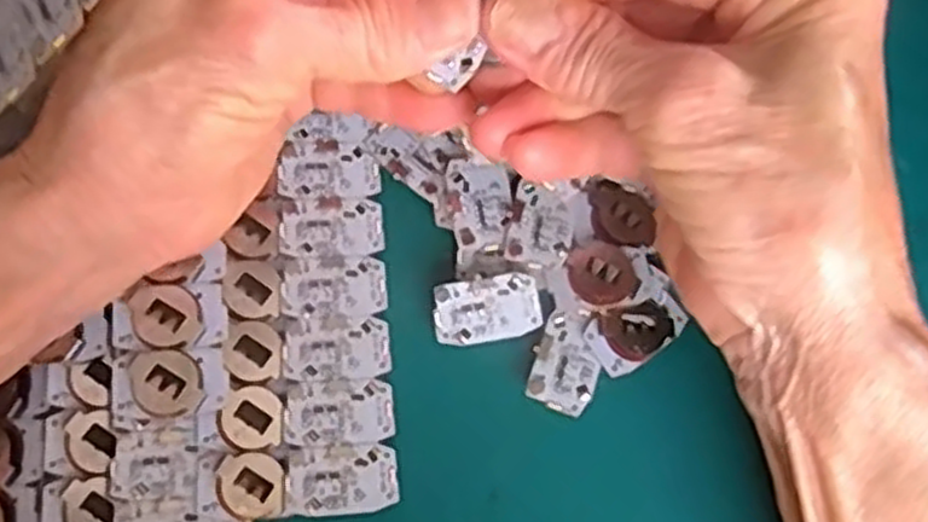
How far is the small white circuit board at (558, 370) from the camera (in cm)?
25.1
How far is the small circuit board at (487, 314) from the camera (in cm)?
25.5
